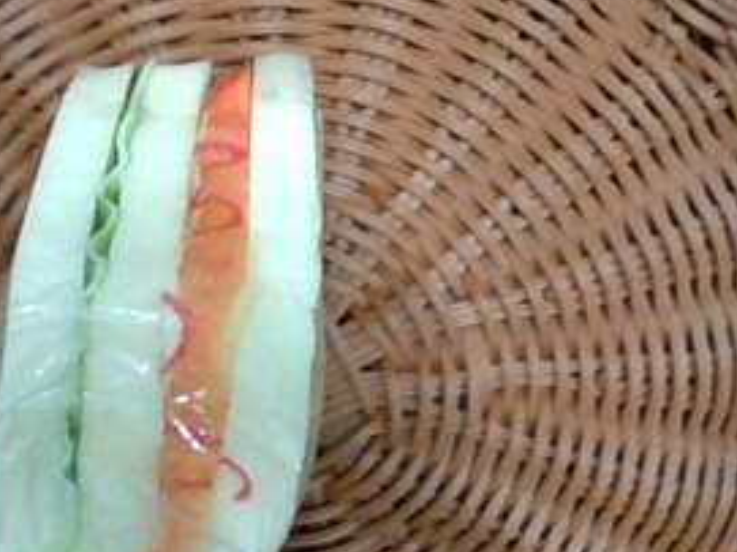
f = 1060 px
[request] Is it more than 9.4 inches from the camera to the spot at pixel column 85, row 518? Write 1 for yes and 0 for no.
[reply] 0
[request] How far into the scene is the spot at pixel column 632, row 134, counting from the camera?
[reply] 8.9 inches
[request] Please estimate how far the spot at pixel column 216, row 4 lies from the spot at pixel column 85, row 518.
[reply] 4.6 inches
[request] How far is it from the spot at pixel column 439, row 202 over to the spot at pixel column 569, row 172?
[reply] 1.1 inches
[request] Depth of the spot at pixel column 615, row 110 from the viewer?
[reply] 8.9 inches
